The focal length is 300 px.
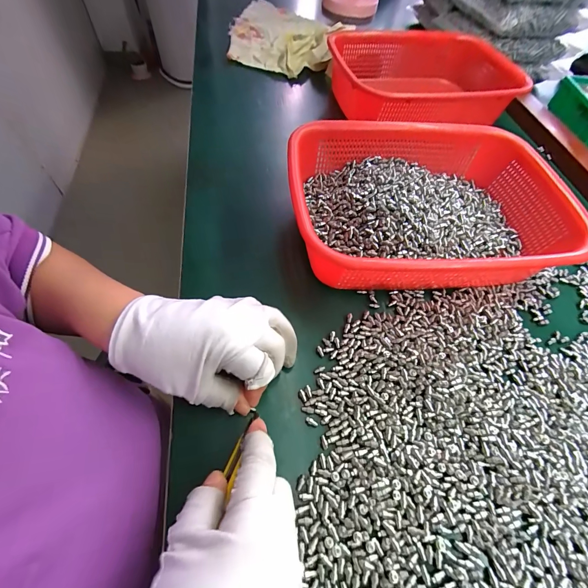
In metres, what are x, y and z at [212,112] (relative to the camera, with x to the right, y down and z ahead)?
(-0.147, -0.327, 0.534)

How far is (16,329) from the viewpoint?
7.41 inches

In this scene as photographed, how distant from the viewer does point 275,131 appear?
0.50m

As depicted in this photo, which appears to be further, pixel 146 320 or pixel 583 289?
pixel 583 289

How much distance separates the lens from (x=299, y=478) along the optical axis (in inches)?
8.94

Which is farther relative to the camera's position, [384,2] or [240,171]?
[384,2]

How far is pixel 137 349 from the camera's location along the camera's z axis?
205 millimetres

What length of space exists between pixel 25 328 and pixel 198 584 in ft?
0.58

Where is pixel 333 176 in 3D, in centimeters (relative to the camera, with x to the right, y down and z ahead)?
(5.0, -14.8, 37.6)

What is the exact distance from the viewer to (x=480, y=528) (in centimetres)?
22.0

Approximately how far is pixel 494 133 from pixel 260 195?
0.41 m

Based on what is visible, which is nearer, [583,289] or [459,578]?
[459,578]

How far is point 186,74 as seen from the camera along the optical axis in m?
1.75

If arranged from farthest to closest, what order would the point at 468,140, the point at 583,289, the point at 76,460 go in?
the point at 468,140 > the point at 583,289 > the point at 76,460

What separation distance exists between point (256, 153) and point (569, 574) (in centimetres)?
60.0

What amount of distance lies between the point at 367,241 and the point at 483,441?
0.20m

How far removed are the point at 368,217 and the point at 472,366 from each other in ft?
0.56

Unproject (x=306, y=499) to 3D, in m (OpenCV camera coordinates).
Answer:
(0.009, 0.144, 0.220)

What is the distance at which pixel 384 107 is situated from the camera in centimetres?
41.5

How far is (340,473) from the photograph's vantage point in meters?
0.23

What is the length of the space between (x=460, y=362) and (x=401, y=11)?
1.32 metres

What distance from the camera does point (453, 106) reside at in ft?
1.40

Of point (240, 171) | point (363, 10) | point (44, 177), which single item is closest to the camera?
point (240, 171)
